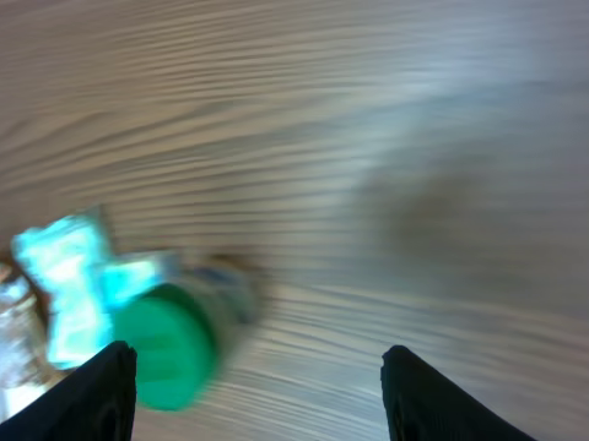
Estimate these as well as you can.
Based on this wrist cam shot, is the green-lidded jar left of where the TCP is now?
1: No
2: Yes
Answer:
2
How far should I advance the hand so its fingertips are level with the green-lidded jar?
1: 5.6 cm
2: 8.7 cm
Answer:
2
